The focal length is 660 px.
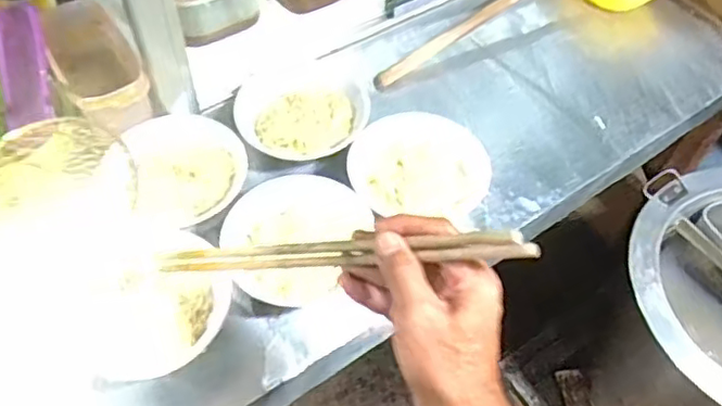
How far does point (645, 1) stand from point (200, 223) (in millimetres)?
753

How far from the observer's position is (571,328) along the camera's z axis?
119.9cm

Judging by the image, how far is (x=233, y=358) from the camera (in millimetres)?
666

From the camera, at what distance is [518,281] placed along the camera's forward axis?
1241 millimetres

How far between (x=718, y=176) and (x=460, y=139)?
439 millimetres

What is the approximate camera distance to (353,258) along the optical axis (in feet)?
1.594

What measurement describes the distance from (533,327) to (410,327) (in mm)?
881

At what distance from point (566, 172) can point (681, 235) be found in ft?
1.049

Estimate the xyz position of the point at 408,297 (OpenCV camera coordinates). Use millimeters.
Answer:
(30, 60, 413)

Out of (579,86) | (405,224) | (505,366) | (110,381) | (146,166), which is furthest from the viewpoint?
(505,366)

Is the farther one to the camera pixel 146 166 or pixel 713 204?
pixel 713 204

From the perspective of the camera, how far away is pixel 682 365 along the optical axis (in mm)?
800

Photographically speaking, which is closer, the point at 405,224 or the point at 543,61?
the point at 405,224

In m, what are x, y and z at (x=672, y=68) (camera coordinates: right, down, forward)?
(0.441, -0.190, 0.925)

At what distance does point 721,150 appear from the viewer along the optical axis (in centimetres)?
115.2

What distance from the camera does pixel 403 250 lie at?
0.439 metres

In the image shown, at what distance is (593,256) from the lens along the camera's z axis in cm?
119.4

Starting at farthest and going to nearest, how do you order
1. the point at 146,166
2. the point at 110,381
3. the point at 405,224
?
1. the point at 146,166
2. the point at 110,381
3. the point at 405,224

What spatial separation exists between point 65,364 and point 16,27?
1.297 feet

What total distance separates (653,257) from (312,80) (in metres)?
0.516

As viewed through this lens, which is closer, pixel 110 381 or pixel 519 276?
pixel 110 381

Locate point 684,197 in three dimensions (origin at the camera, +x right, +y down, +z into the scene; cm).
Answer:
(48.1, -0.9, 96.5)

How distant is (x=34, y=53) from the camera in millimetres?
758
